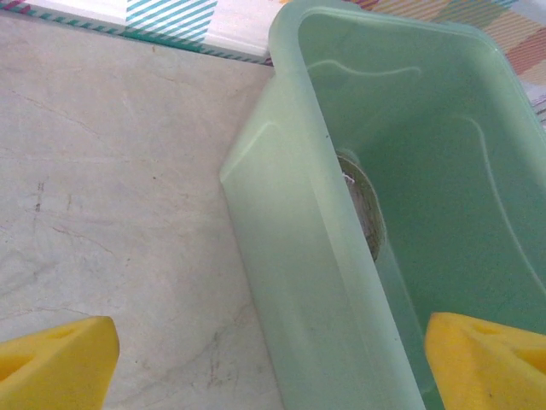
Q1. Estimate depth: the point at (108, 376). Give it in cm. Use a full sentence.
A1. From where the picture was taken, the point at (108, 376) is about 9.0 cm away.

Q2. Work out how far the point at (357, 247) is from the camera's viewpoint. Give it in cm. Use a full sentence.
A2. The camera is separated from the point at (357, 247) by 16.2 cm.

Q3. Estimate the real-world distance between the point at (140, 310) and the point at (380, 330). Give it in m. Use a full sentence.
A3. The vector from the point at (140, 310) to the point at (380, 330) has a length of 0.209 m.

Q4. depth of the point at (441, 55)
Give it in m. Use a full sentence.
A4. The distance from the camera to the point at (441, 55) is 0.295 m.

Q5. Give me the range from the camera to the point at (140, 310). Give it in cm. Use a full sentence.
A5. The estimated depth of the point at (140, 310) from the camera is 28.4 cm.

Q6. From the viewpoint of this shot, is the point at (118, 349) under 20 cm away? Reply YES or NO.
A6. YES.

